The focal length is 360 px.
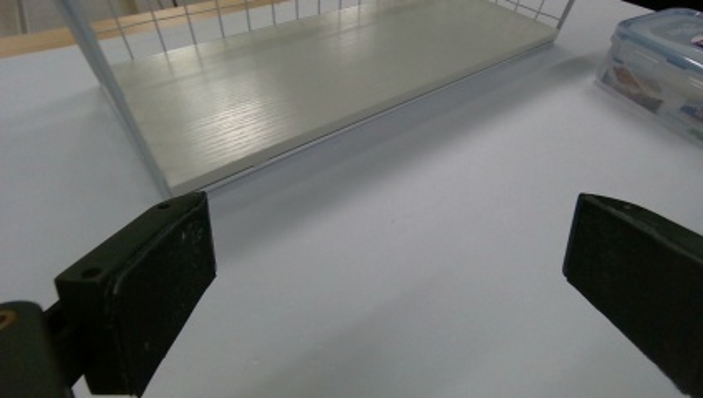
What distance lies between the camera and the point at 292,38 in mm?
320

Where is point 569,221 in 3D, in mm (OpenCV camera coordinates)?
(131, 13, 216)

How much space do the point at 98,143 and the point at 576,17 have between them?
19.76 inches

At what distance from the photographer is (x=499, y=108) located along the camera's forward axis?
29.0 cm

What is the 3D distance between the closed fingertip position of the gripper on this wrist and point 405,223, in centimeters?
9.9

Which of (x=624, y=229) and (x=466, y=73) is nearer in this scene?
(x=624, y=229)

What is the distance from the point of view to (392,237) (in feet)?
0.663

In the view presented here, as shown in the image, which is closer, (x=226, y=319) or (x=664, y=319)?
(x=664, y=319)

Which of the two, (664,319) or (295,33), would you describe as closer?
(664,319)

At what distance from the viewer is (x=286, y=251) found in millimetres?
193

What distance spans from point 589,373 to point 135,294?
7.19 inches

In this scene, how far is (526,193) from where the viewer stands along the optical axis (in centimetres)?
22.9

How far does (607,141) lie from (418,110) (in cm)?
14.4

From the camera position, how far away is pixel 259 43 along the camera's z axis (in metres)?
0.311

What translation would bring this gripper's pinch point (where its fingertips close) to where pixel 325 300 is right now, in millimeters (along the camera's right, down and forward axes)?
(-22, 42, 63)

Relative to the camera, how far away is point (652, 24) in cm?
30.1

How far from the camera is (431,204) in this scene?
8.63 inches

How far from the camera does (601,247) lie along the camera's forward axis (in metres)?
0.083

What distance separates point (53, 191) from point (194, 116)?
93 millimetres

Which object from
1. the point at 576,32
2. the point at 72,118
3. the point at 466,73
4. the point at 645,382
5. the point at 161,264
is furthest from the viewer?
the point at 576,32

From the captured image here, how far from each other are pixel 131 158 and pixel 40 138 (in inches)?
2.80

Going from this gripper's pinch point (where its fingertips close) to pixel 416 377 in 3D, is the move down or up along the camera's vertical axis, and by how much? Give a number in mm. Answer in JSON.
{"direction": "down", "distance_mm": 70}

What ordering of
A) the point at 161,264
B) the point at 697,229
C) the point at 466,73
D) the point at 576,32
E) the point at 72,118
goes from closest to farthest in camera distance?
the point at 161,264
the point at 697,229
the point at 72,118
the point at 466,73
the point at 576,32

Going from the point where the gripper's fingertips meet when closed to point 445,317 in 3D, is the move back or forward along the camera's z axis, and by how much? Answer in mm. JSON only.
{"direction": "forward", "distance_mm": 60}

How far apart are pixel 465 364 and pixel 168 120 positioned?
0.226 meters

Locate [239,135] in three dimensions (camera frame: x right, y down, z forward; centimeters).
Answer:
(-7.2, -4.1, 23.0)

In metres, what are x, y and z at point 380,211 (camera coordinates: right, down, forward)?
(0.017, 0.007, 0.214)
